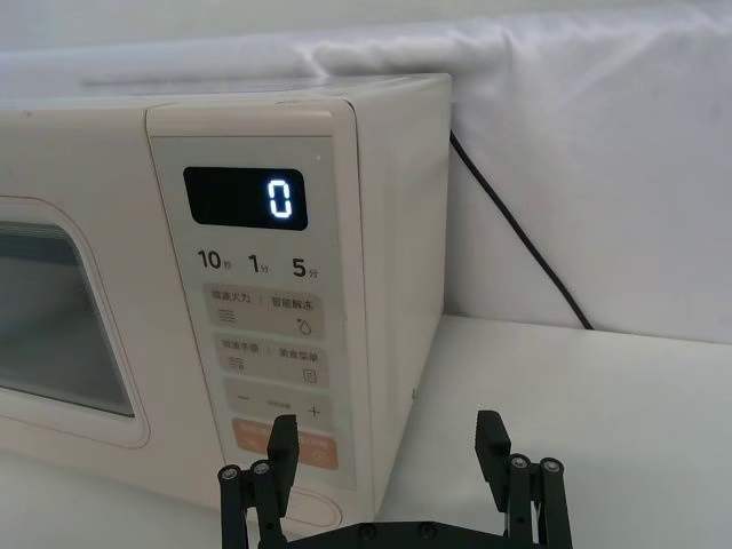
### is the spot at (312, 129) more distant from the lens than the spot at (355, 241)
nope

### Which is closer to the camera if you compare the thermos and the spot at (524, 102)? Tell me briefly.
The camera can't see the thermos from here.

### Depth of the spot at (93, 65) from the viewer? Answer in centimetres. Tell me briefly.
Approximately 50.7 cm.

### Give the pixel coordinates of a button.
(317, 451)

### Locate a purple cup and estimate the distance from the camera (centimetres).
This image doesn't seem to have a purple cup in it.

